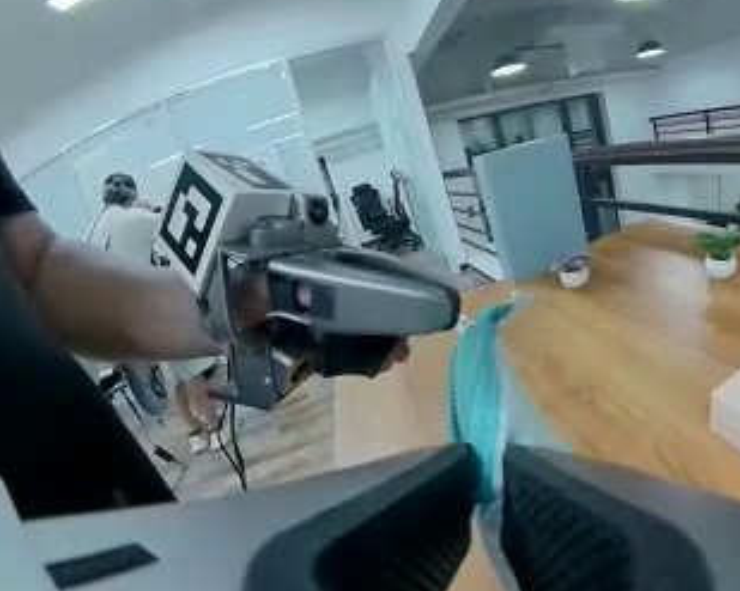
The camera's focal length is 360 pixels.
The distance between the lens and the spot at (415, 178) is 12 feet.
The distance between the lens and the spot at (343, 147) is 18 feet.
The distance between the lens and the spot at (631, 262) is 2 feet.
The distance between the lens and the spot at (295, 15) is 9 feet.
The distance between the lens and the spot at (480, 257) is 11 feet.
